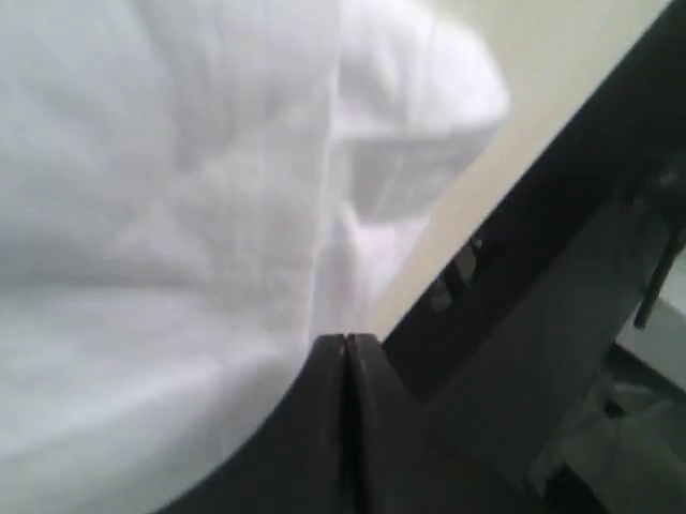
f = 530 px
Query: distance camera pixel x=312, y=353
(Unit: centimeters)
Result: Pixel x=312, y=353 sits about 10.4cm away.
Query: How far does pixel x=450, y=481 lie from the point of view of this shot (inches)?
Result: Maybe 2.5in.
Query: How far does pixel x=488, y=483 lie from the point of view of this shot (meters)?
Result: I'd say 0.064m.
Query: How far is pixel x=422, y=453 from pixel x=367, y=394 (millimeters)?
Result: Somewhere around 18mm.
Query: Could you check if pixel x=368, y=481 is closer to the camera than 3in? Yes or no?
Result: yes
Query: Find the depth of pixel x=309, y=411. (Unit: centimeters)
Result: Roughly 8.3cm.
